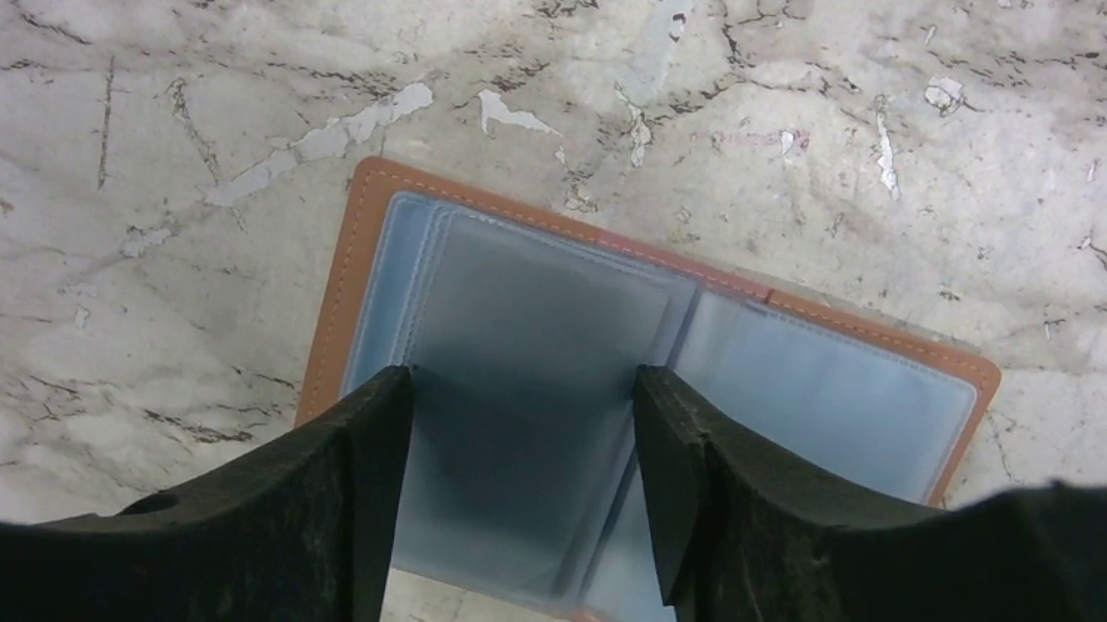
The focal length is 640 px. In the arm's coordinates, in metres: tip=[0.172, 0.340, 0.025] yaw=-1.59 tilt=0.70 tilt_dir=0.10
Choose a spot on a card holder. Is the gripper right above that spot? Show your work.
Card holder: at (809, 385)
Going straight down, the gripper lands at: (530, 368)
Offset right in the picture ≈ 0.067 m
Offset up in the picture ≈ -0.004 m
Picture right, in the arm's axes = (cos(yaw), sin(yaw)) = (cos(-1.59), sin(-1.59)) = (-0.019, -1.000)
Picture up, in the arm's axes = (-sin(yaw), cos(yaw)) = (1.000, -0.019)
Move = offset right × picture right + offset up × picture up = 0.067 × (-0.019, -1.000) + (-0.004) × (1.000, -0.019) = (-0.005, -0.067) m
Target = tip + move = (0.172, 0.340) + (-0.005, -0.067) = (0.167, 0.273) m
Distance to move = √((-0.005)² + (-0.067)²) = 0.067 m
Lined up (within 0.02 m)? 0.067 ≥ 0.02, so no
